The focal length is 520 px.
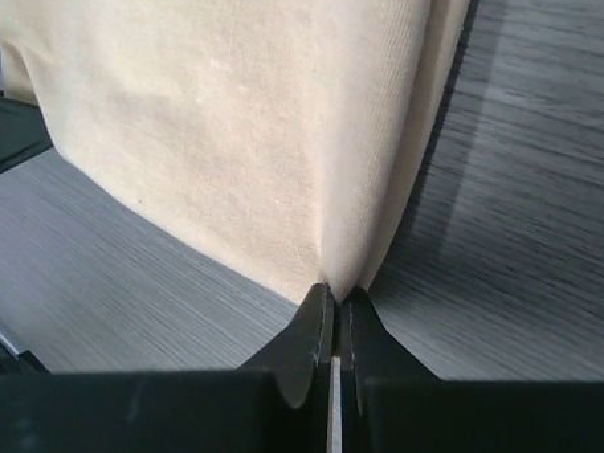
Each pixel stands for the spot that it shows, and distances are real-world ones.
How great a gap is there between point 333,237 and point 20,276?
0.315 m

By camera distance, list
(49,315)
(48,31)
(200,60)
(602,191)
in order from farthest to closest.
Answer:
(49,315), (48,31), (200,60), (602,191)

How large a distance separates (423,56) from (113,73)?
4.84 inches

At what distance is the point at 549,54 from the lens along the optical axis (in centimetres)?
10.0

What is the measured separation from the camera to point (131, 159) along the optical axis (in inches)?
7.71

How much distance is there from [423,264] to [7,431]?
11.5 centimetres

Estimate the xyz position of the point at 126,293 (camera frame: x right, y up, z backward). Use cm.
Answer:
(-8.8, -3.4, -26.9)

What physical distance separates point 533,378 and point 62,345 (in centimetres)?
32.6

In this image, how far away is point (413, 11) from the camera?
108 millimetres

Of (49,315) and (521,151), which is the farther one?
(49,315)

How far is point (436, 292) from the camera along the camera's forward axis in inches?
5.38

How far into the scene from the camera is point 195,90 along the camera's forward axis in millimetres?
165

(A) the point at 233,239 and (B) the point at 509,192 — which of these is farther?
(A) the point at 233,239

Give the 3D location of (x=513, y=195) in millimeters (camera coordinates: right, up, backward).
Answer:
(48, 7, -114)

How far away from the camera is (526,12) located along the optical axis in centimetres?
10.1

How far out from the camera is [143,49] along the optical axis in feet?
0.581

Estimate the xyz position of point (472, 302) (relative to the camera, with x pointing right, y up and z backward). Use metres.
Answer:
(0.044, -0.020, -0.130)

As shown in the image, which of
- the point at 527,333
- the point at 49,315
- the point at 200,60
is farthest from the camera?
the point at 49,315

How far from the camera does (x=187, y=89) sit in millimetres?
167

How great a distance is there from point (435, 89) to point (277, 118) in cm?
4.8

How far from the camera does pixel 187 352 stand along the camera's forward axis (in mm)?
244

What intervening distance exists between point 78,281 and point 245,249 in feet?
0.586

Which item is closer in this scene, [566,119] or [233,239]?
[566,119]
